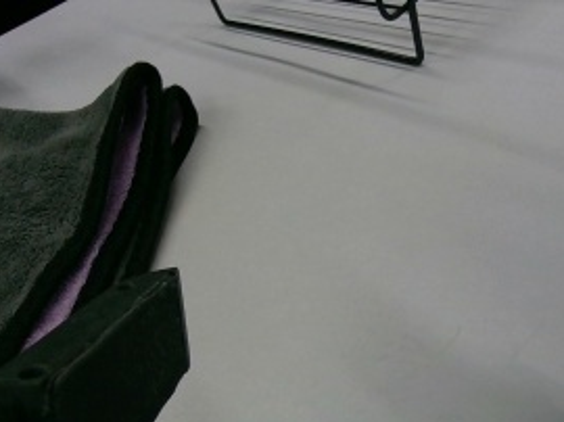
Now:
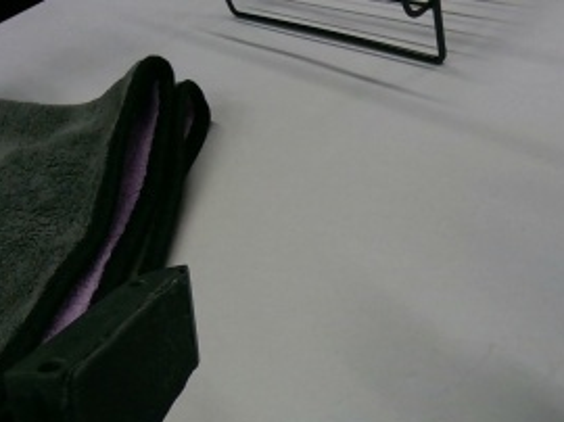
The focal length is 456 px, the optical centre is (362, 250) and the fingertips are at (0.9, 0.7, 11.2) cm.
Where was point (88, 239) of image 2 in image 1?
[77, 237]
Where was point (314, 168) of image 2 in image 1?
[297, 167]
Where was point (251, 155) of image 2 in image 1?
[237, 156]
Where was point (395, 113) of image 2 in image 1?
[375, 113]
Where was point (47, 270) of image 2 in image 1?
[36, 267]
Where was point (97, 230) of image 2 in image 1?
[85, 229]
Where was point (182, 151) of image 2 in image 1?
[170, 153]
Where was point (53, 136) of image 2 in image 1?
[46, 142]
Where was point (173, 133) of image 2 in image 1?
[161, 136]
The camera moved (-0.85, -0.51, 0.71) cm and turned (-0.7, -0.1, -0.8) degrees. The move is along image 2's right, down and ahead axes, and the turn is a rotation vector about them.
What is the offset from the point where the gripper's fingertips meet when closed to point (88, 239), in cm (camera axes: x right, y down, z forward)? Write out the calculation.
In image 1: (77, 237)
Lens distortion: small
Without the rotation = (77, 237) rotated by (0.7, 0.1, 0.8) degrees = (78, 227)
Shift in y = 227 - 239 = -12 px
Pixels from centre = 227 - 250 = -23 px
Depth = (focal length * move down - pixels from centre * move ahead) / shift = (456 * (-0.51) - (-23) * 0.71) / (-12) = (-232.56 - (-16.33)) / (-12) = -216.23 / (-12) = 18.0 cm
Right of the camera = (x - centre x) * depth / focal length = (88 - 362) * 18.0 / 456 = -10.8 cm
Down from the camera = (y - centre y) * depth / focal length = (239 - 250) * 18.0 / 456 = -0.4 cm
Offset = (right, down, depth) - fingertips = (-10.8, -0.4, 18.0) - (0.9, 0.7, 11.2) = (-11.7, -1.1, 6.8) cm
Is that point where the fingertips would close? no
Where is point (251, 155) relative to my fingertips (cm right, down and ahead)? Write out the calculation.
In image 1: (237, 156)
Lens distortion: small, but the parallax is too slight for a reliable depth
Depth ~ 23.2 cm
Right of the camera = (x - centre x) * depth / focal length = (251 - 362) * 23.2 / 456 = -5.6 cm
Down from the camera = (y - centre y) * depth / focal length = (155 - 250) * 23.2 / 456 = -4.8 cm
Offset = (right, down, depth) - fingertips = (-5.6, -4.8, 23.2) - (0.9, 0.7, 11.2) = (-6.5, -5.5, 12.0) cm
Is that point where the fingertips would close? no
